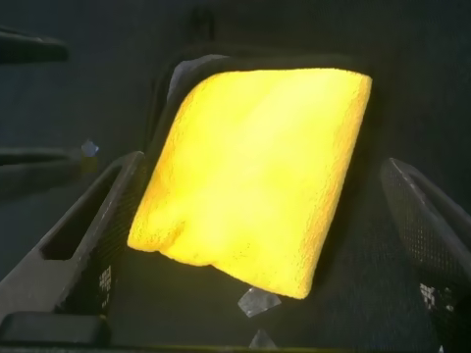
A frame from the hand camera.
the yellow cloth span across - 111 millimeters.
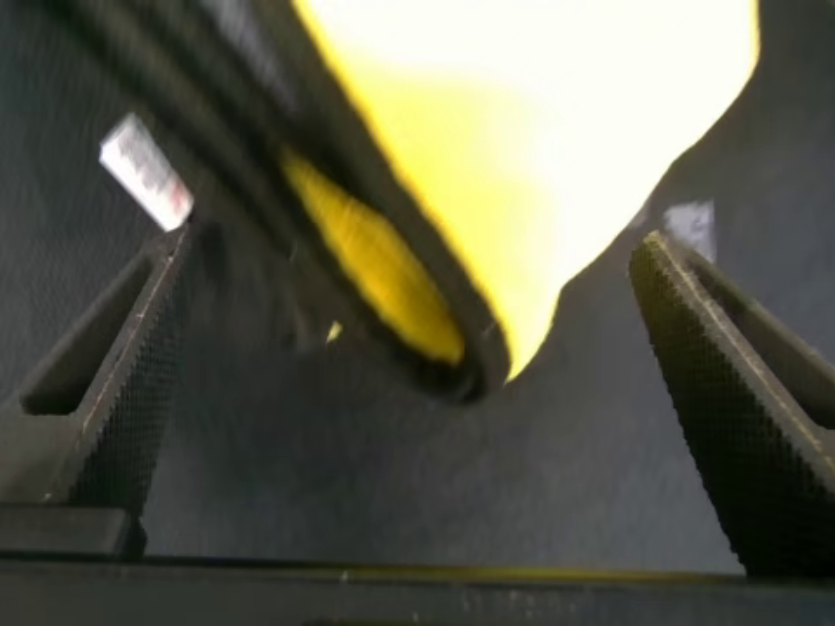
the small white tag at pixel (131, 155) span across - 11 millimeters.
